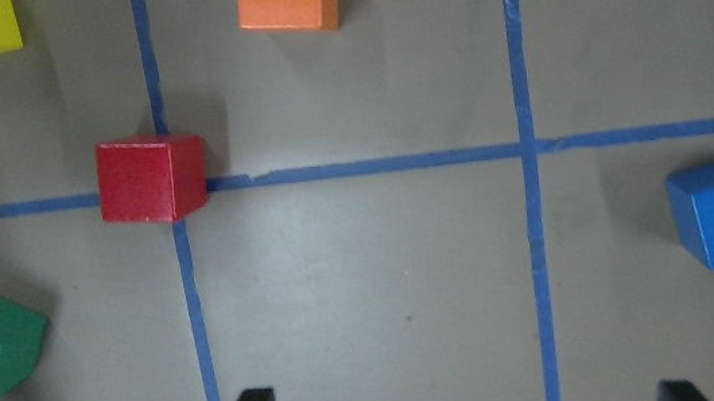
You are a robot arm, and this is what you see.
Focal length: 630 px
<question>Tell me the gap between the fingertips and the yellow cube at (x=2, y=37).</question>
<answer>40.3 centimeters</answer>
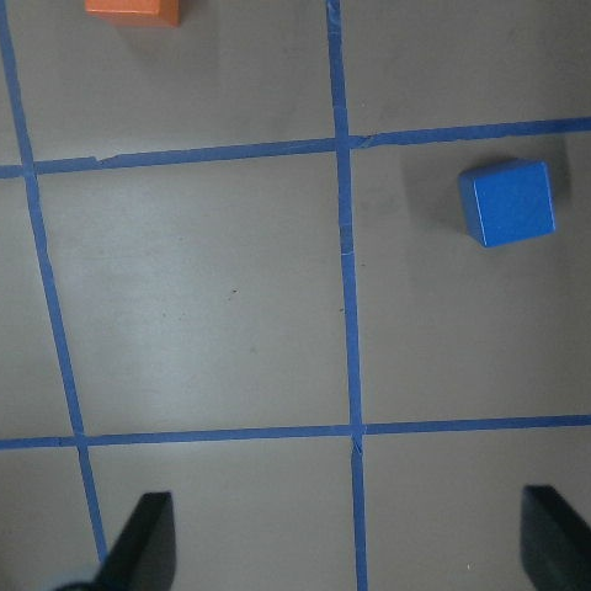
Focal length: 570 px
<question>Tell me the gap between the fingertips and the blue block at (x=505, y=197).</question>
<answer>28.6 centimeters</answer>
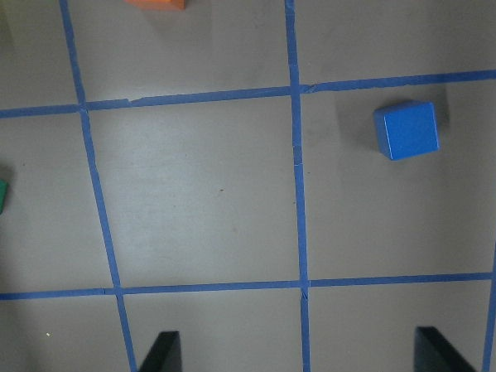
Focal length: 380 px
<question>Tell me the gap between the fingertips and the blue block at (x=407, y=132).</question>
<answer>28.7 centimeters</answer>
